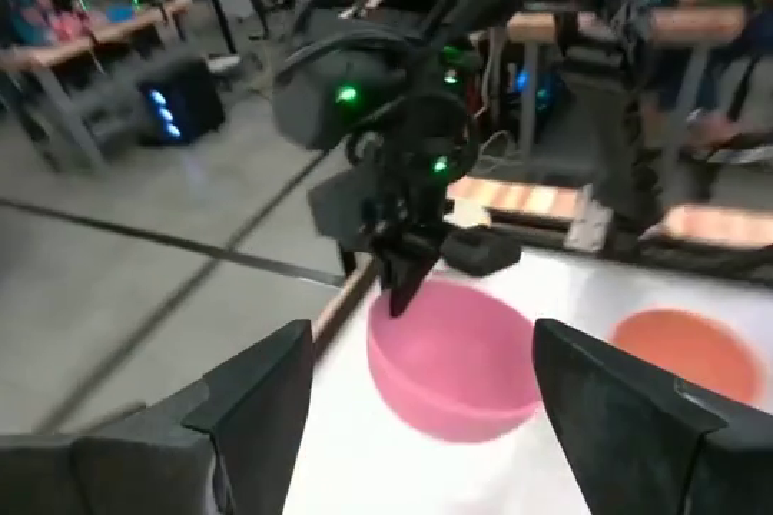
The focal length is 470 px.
Prompt: Along the gripper's pointing direction, how far is the fingertip plane from the pink bowl at (450, 351)?
Response: Roughly 24.9 cm.

Prompt: Across and up/down, how far is the pink bowl at (450, 351) from where the TCP is pointing?
Response: Correction is 4.9 cm right and 15.0 cm down.

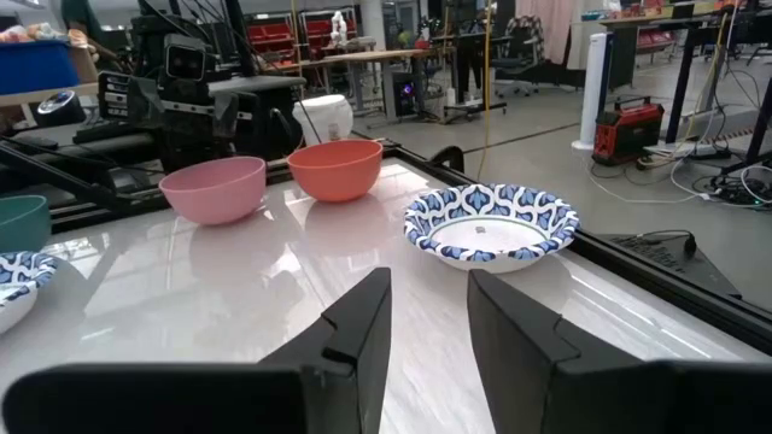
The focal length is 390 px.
Prompt: Along the gripper's pointing direction, how far is the fingertip plane from the blue bowl at (491, 227)?
Response: Roughly 33.4 cm.

